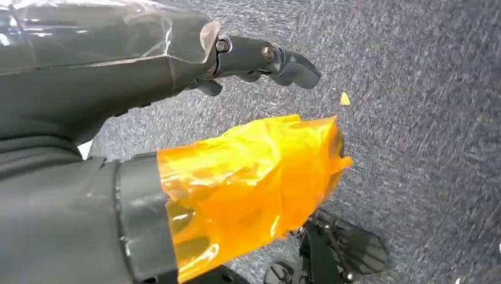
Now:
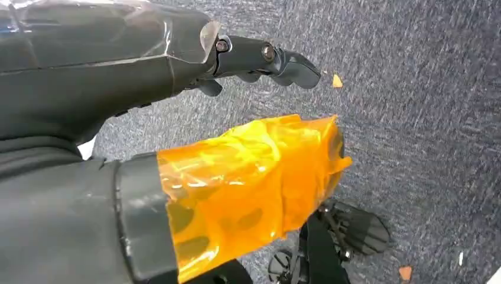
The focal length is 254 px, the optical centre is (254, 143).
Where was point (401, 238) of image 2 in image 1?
[399, 259]
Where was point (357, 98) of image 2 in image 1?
[364, 117]
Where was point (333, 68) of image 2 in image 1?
[342, 86]
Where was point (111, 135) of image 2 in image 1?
[112, 133]
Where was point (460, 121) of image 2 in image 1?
[464, 149]
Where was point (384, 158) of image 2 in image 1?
[387, 179]
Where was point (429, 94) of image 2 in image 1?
[436, 120]
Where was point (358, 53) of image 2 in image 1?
[368, 73]
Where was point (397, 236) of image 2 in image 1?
[395, 257]
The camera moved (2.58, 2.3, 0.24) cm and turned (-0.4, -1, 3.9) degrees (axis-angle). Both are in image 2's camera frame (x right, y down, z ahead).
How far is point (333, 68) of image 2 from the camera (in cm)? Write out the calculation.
Same point in image 1: (342, 86)
Lens distortion: small
With the camera's turn undone = (342, 86) rotated by (0.4, 1, -3.9) degrees = (343, 78)
Disparity in x = 343 - 333 = 10 px
Pixels from centre = 343 - 254 = 89 px
Depth = (focal length * move right - pixels from centre * move ahead) / disparity = (254 * 2.58 - 89 * 0.24) / 10 = (655.32 - 21.36) / 10 = 633.96 / 10 = 63.4 cm
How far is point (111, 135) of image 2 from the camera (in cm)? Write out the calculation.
Same point in image 1: (112, 133)
Lens distortion: small
With the camera's turn undone = (112, 133) rotated by (0.4, 1, -3.9) degrees = (117, 141)
Disparity in x = 117 - 111 = 6 px, too small to triangulate
Estimated depth ≈ 116.5 cm
